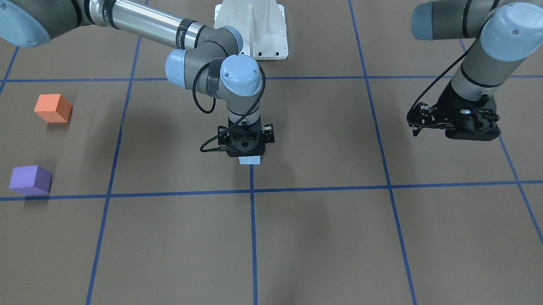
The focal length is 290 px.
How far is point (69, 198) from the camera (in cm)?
80.0
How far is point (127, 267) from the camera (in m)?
0.734
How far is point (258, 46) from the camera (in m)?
1.038
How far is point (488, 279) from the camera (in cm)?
76.3
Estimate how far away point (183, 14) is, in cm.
110.9
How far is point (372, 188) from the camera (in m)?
0.852
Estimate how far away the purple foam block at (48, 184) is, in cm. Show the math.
True span ≈ 5.7 cm
Edges: (46, 194), (51, 174)
Span in the image = √((51 − 46)² + (194 − 174)²) = 21 px
Depth = focal length × true span / span in the image = 290 × 5.7 / 21 = 78.7 cm
